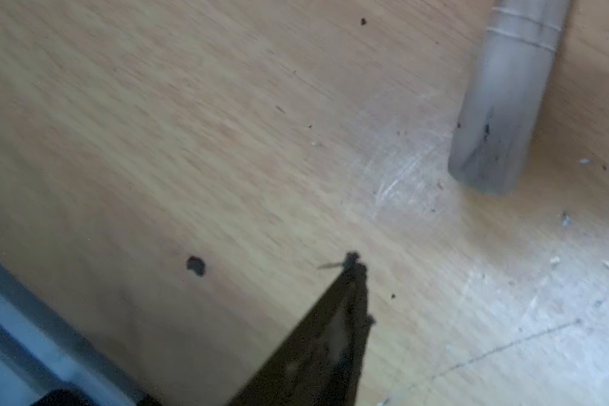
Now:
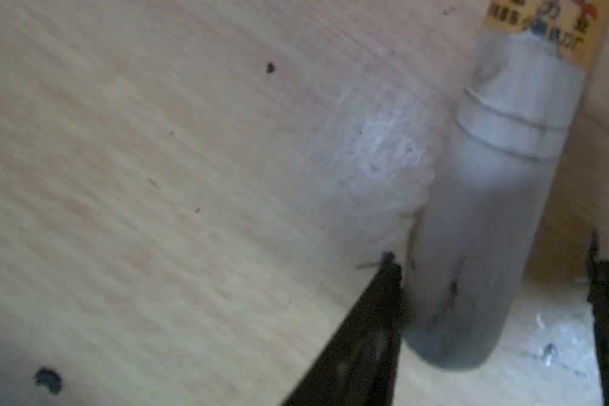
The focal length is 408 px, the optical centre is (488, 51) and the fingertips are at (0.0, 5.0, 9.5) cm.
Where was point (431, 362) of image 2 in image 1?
[471, 184]
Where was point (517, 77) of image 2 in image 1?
out of view
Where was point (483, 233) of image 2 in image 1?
[505, 92]
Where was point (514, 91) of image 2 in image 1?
[522, 2]
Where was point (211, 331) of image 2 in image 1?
[316, 219]
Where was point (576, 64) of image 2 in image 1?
out of view
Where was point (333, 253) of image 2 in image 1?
[405, 151]
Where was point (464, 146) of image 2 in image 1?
[492, 40]
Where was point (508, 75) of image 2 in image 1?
out of view
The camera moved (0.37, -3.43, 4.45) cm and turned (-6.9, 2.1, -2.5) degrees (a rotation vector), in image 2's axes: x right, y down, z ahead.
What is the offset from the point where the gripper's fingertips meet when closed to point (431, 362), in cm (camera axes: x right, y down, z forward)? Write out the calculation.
Match in image 1: (471, 184)
Lens distortion: small
With the camera's turn undone = (471, 184) rotated by (6.9, -2.1, 2.5) degrees = (452, 131)
Parallax in y = 131 - 362 = -231 px
Pixels from centre = 131 - 51 = 80 px
Depth = (focal length * move down - pixels from centre * move ahead) / parallax = (408 * (-3.43) - 80 * 4.45) / (-231) = (-1399.44 - 356) / (-231) = -1755.44 / (-231) = 7.6 cm
Right of the camera ~ -1.1 cm
Down from the camera ~ 5.4 cm
Offset = (right, down, depth) - fingertips = (-1.1, 5.4, 7.6) - (0.0, 5.0, 9.5) = (-1.1, 0.4, -1.9) cm
If I closed now, would that point be between the fingertips? yes
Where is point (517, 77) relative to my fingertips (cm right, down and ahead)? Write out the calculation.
Match in image 1: out of view, so can't triangulate
Depth by eye ~ 8.0 cm
Right of the camera = (x - centre x) * depth / focal length = (517 - 488) * 8.0 / 408 = 0.6 cm
Down from the camera = (y - centre y) * depth / focal length = (77 - 51) * 8.0 / 408 = 0.5 cm
Offset = (right, down, depth) - fingertips = (0.6, 0.5, 8.0) - (0.0, 5.0, 9.5) = (0.6, -4.5, -1.5) cm
If I closed now, would that point be between the fingertips? no
